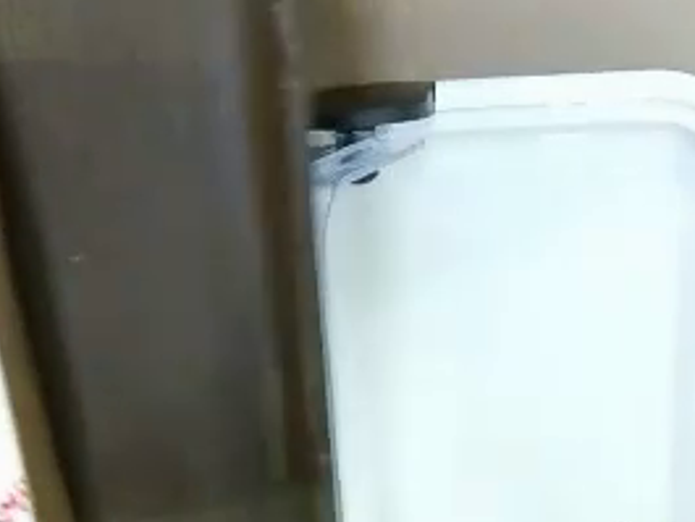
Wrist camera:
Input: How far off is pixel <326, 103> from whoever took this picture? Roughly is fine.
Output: 14 in
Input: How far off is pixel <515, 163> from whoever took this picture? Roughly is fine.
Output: 15 in
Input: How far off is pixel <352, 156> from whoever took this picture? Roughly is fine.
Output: 13 in
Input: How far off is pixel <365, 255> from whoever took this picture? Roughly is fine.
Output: 15 in
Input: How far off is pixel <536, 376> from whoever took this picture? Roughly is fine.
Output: 15 in
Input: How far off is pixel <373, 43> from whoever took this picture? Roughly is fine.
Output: 15 in
